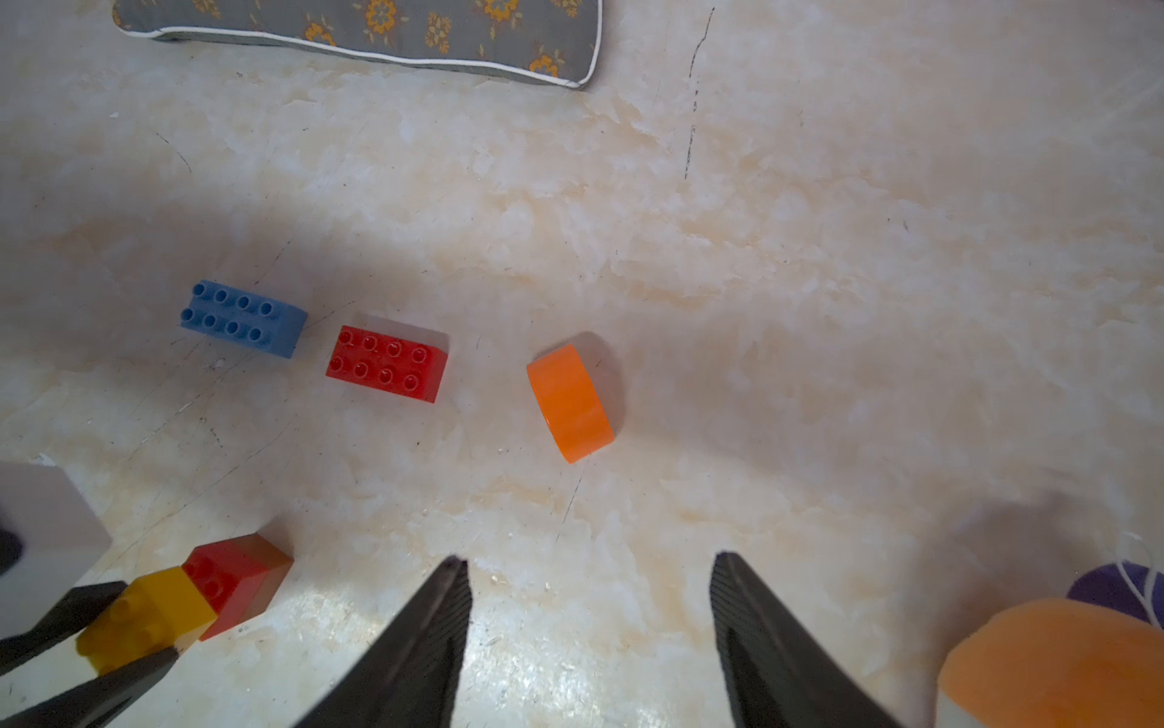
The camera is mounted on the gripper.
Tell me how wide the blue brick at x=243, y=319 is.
31 millimeters.
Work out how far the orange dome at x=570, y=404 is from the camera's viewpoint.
231 millimeters.
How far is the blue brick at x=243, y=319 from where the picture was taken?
263 millimeters.
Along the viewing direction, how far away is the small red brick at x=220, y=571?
211 millimeters.
